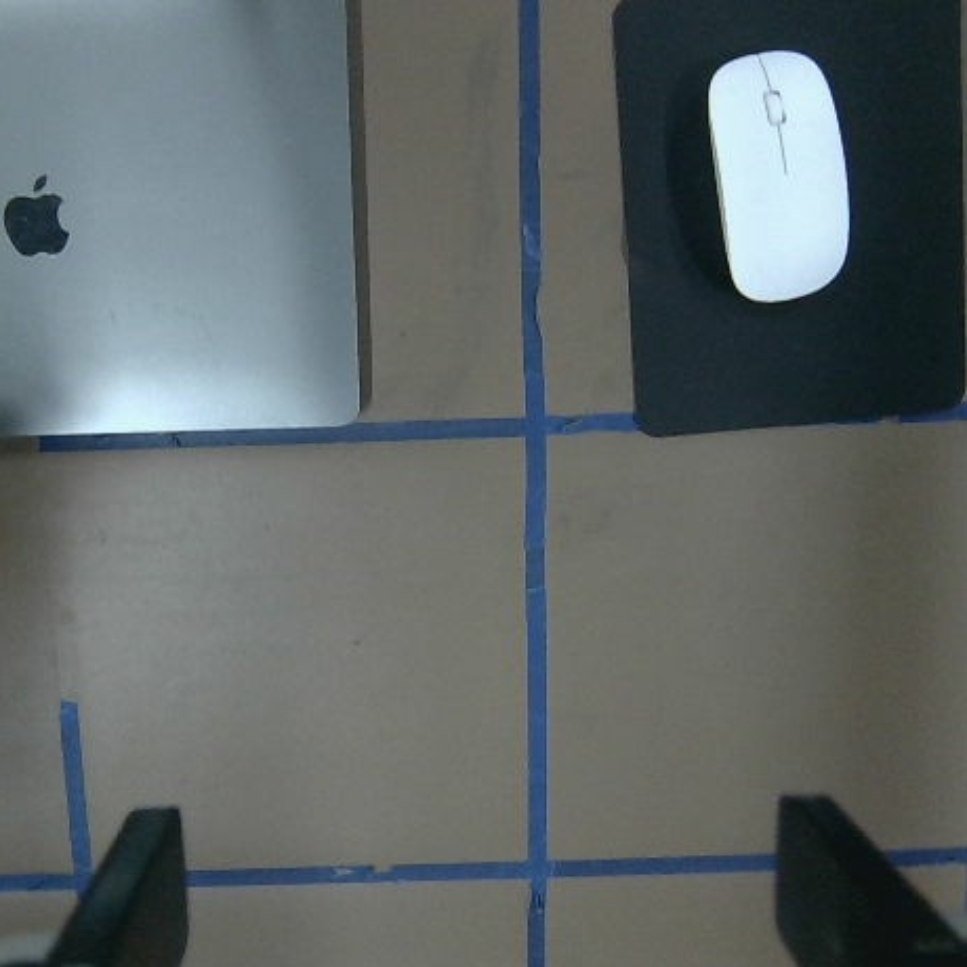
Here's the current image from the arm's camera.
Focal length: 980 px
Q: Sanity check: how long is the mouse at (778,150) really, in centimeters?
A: About 11.4 cm
